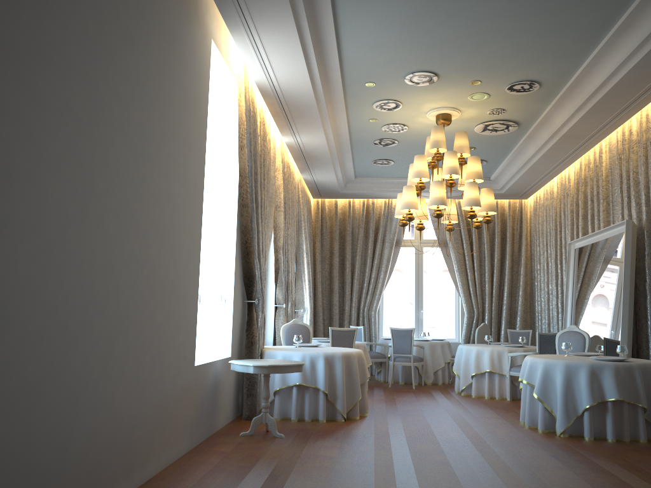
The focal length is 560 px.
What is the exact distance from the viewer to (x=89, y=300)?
3352mm

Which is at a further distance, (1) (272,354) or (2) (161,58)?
(1) (272,354)

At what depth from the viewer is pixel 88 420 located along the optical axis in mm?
3345

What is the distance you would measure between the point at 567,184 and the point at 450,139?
107 inches

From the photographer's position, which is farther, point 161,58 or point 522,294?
point 522,294

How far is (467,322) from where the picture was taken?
1255 centimetres

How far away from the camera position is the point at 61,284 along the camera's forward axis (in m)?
3.04

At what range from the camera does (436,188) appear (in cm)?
759

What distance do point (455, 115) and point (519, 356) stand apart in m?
4.03

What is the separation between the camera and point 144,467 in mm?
4186

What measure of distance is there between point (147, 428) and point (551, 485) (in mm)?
3120

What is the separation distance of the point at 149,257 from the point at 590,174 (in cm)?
785

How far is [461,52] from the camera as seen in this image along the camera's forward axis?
6500mm

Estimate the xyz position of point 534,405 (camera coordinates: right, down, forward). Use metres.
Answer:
(2.50, 1.93, 6.75)

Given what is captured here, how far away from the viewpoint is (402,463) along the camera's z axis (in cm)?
492

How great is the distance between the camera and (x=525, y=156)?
1011 centimetres

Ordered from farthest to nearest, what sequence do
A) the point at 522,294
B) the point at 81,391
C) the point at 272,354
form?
1. the point at 522,294
2. the point at 272,354
3. the point at 81,391

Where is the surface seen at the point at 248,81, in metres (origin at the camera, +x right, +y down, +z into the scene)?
(-0.95, -2.02, 7.00)

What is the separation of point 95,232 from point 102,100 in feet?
2.69

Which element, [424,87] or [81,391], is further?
[424,87]

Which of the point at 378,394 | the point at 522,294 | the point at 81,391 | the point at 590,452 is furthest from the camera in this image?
the point at 522,294

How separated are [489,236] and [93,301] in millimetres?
10850

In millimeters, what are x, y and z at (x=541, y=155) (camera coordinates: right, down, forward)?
(3657, -1498, 9525)
